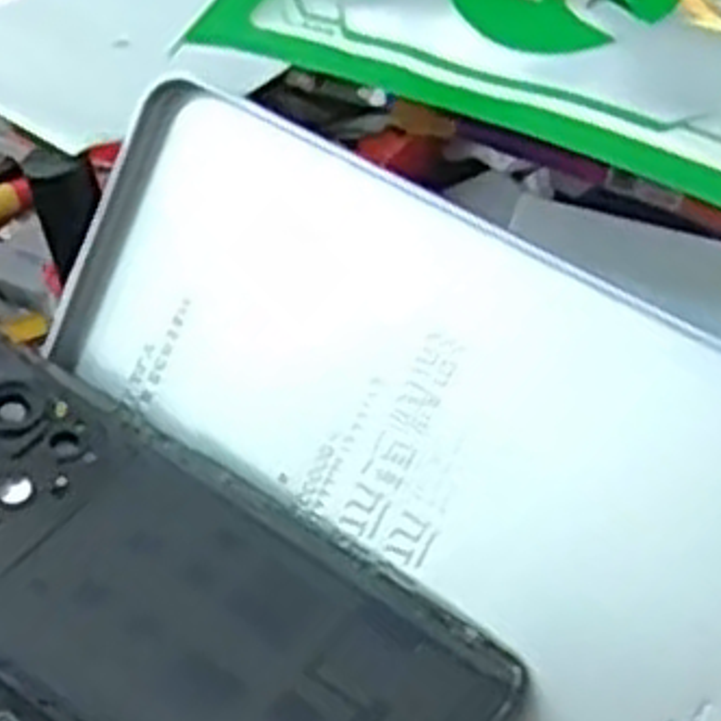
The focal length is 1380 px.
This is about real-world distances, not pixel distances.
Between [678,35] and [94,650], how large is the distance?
182 millimetres

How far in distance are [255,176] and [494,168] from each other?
107mm

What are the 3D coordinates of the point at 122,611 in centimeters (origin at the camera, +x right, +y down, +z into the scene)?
(-5.1, 5.4, 29.1)

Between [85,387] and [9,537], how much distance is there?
2.16 inches

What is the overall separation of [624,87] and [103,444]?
0.143 metres

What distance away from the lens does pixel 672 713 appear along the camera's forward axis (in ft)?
0.930

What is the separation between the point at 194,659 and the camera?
0.934 feet

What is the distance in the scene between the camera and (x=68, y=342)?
350 millimetres

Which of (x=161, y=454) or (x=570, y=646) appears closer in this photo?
(x=570, y=646)

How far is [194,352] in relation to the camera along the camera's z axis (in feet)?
1.123

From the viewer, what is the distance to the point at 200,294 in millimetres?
341

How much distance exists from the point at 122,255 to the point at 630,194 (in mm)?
133

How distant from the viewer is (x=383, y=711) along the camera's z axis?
284 millimetres

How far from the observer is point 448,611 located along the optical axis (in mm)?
303

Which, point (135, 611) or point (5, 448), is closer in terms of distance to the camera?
point (135, 611)

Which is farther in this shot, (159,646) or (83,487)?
(83,487)

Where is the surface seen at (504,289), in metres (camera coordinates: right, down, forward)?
(0.032, -0.015, 0.313)

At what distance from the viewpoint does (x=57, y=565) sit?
0.989 ft

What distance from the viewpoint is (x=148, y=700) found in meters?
0.278

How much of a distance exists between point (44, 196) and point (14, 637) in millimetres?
113

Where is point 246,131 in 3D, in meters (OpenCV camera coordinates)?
(-0.027, -0.054, 0.338)
